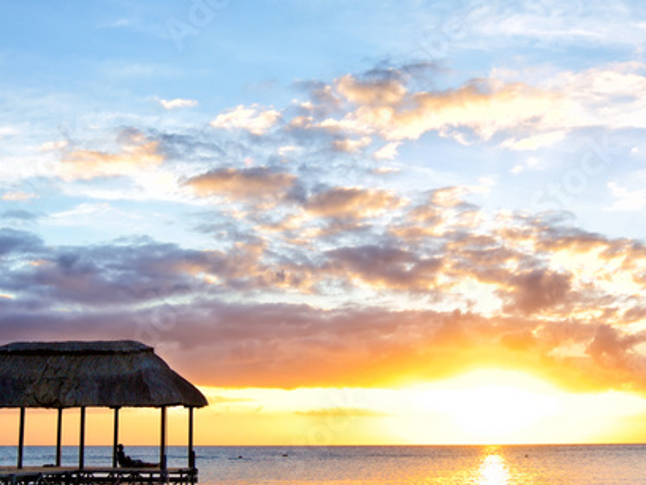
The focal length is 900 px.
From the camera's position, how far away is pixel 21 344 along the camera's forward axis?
4852cm

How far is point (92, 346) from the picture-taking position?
1904 inches

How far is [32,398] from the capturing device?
151 ft

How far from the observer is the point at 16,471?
45.9 m

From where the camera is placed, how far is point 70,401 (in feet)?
150

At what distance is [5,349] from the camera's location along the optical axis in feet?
159

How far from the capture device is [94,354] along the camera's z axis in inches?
1904
